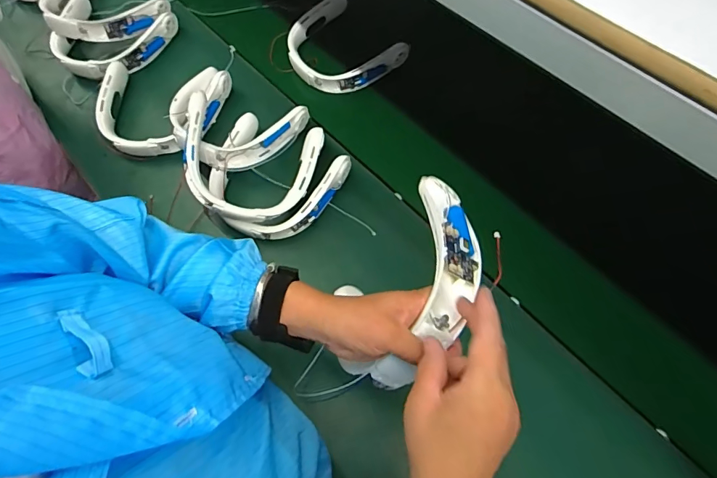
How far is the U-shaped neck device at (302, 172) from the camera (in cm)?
71.0
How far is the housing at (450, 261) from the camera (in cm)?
42.7
